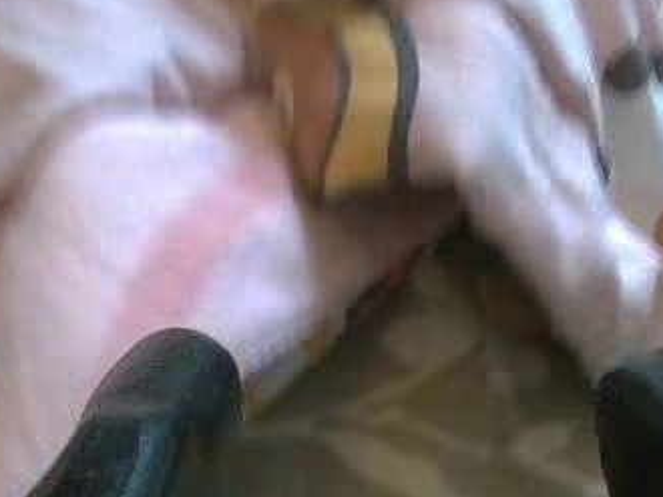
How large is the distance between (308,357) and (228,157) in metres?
0.048

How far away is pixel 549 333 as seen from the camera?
21.1 cm

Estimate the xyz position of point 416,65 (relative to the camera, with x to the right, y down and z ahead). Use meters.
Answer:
(0.016, -0.035, 0.162)

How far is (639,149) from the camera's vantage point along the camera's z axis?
0.218 metres

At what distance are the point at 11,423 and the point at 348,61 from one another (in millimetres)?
96

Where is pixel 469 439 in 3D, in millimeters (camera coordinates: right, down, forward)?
(35, 49, 205)

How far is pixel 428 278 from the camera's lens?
21.6 cm

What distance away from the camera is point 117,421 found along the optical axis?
7.3cm

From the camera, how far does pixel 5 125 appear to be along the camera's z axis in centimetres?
15.5

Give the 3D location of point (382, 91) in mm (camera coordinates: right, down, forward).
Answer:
(10, -30, 161)

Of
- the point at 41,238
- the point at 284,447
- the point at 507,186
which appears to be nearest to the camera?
the point at 41,238

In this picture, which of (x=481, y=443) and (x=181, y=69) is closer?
(x=181, y=69)

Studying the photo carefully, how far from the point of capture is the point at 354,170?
0.160 meters

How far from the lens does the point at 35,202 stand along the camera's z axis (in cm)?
13.9

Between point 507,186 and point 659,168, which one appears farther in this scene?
point 659,168

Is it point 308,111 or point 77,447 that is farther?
point 308,111

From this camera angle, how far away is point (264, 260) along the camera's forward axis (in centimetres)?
15.0

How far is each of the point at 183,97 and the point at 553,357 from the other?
113 millimetres

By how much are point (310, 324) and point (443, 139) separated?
1.69 inches

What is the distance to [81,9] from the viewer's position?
0.178 meters

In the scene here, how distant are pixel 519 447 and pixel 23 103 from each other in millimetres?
140

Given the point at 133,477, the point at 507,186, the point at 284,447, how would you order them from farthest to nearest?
1. the point at 284,447
2. the point at 507,186
3. the point at 133,477

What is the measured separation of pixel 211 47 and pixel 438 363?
9.4cm
